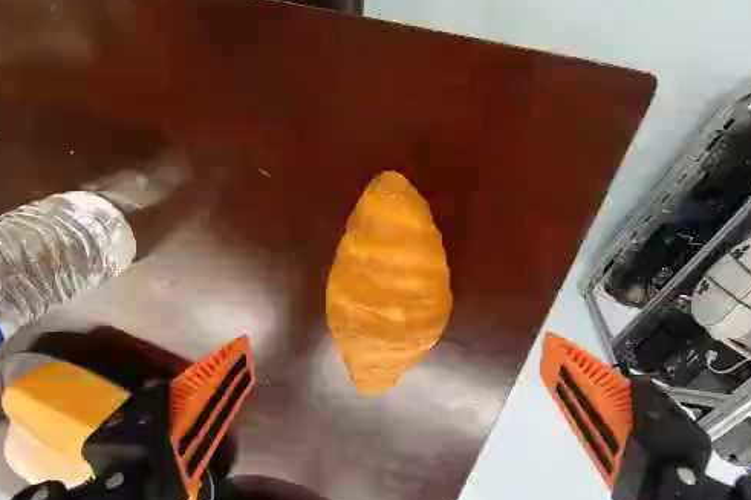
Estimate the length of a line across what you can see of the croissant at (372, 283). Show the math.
Actual size ≈ 6.5 cm
Edge pixels: (326, 288), (448, 275)
Size in pixels = √((448 - 326)² + (288 - 275)²) = 123 px
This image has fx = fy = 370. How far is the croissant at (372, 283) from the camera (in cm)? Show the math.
Distance = focal length × actual size / size in pixels = 370 × 6.5 / 123 = 19.6 cm
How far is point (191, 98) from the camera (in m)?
0.199
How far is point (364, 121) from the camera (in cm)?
18.5
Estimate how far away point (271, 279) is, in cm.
24.9
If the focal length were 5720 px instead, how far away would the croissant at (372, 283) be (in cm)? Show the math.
Distance = focal length × actual size / size in pixels = 5720 × 6.5 / 123 = 302.3 cm
